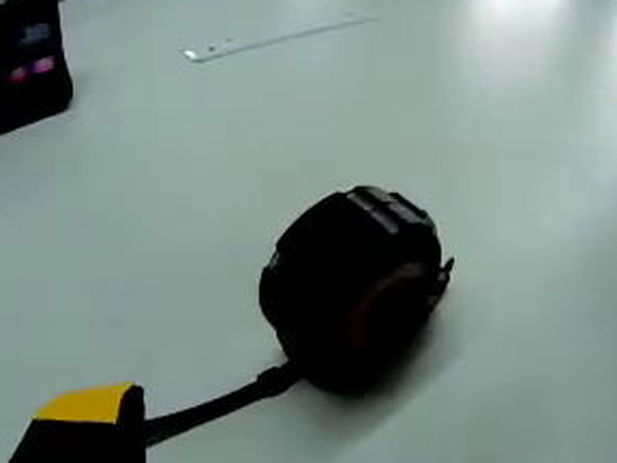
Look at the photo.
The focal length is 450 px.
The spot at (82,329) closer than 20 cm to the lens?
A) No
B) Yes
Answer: A
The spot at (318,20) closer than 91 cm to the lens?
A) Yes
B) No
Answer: A
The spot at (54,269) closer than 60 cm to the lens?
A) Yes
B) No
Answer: A
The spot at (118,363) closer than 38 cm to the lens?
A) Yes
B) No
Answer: A
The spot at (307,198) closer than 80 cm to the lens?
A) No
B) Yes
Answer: B
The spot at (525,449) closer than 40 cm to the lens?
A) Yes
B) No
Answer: A
